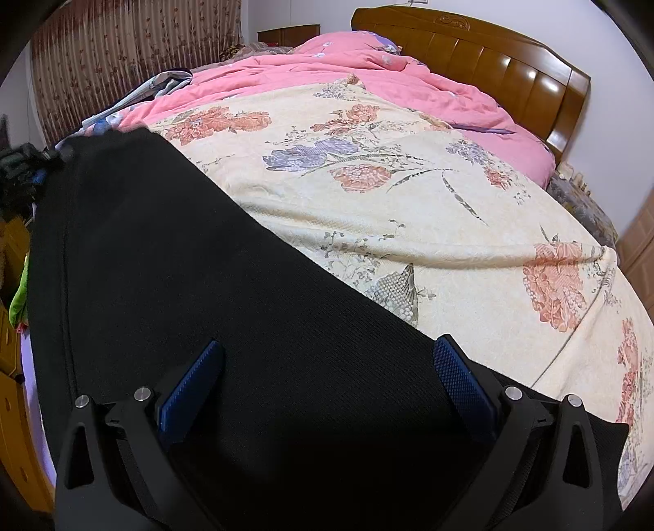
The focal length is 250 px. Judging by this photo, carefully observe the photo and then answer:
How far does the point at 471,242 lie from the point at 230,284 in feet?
0.54

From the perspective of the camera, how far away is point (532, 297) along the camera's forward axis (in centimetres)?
13.7

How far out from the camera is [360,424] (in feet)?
0.30

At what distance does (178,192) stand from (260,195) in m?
0.07

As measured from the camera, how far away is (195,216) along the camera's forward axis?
15.2cm

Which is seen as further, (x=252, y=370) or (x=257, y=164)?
(x=257, y=164)

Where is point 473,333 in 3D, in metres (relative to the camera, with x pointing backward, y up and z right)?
(-0.125, -0.036, 0.084)

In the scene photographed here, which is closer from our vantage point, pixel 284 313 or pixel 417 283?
pixel 284 313

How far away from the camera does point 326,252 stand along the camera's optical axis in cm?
15.6

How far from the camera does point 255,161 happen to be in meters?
0.23

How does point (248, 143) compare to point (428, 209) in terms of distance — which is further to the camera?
point (248, 143)

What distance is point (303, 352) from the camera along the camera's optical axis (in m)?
0.11

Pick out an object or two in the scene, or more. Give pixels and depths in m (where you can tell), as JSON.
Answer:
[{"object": "black pants", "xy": [213, 286], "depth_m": 0.125}, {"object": "pink quilt", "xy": [327, 70], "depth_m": 0.750}, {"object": "wooden headboard", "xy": [491, 53]}, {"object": "curtain", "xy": [123, 53]}, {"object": "floral bedspread", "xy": [409, 213], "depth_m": 0.183}]

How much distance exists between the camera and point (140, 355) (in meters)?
0.10

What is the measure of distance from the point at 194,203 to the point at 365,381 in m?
0.16

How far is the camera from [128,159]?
19.1 centimetres

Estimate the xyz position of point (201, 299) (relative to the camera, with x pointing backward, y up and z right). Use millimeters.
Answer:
(-121, -15, -66)

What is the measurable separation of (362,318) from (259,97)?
0.41 metres
